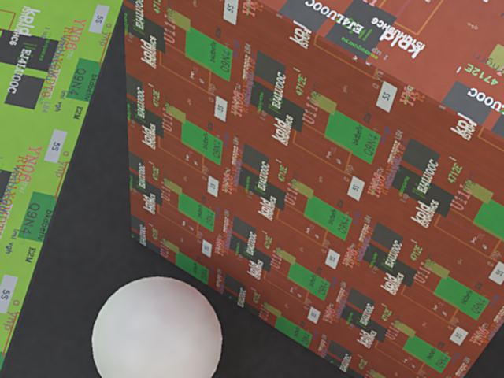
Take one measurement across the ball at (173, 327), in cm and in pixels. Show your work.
True size ≈ 5.4 cm
Endpoints: (94, 327), (220, 327)
Apparent size = 220 − 94 = 126 px
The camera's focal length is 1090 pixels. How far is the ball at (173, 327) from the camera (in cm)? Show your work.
Depth = focal length × true size ÷ apparent size = 1090 × 5.4 ÷ 126 = 46.7 cm
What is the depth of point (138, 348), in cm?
45.1
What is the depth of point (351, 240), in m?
0.411
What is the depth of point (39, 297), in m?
0.515
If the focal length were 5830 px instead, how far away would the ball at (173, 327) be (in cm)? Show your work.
Depth = focal length × true size ÷ apparent size = 5830 × 5.4 ÷ 126 = 249.9 cm
